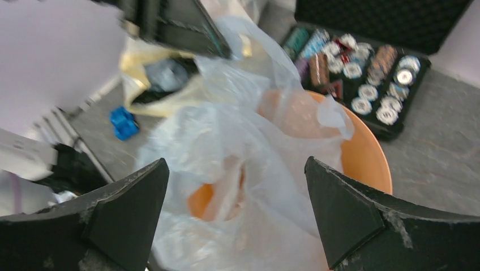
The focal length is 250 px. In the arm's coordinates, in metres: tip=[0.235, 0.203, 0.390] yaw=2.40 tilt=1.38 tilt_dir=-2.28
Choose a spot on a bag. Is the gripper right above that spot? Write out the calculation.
Bag: at (234, 80)
Going straight down, the gripper lands at: (274, 233)
Offset right in the picture ≈ -0.013 m
Offset up in the picture ≈ 0.110 m
Picture right, in the arm's axes = (cos(yaw), sin(yaw)) = (cos(2.40), sin(2.40)) = (-0.737, 0.675)
Picture up, in the arm's axes = (-sin(yaw), cos(yaw)) = (-0.675, -0.737)
Move = offset right * picture right + offset up * picture up = -0.013 * (-0.737, 0.675) + 0.110 * (-0.675, -0.737) = (-0.065, -0.090) m
Goal = tip + move = (0.235, 0.203) + (-0.065, -0.090) = (0.170, 0.113) m
Length of the move = sqrt((-0.065)^2 + (-0.090)^2) = 0.111 m
Lined up (within 0.02 m)? 0.111 >= 0.02, so no
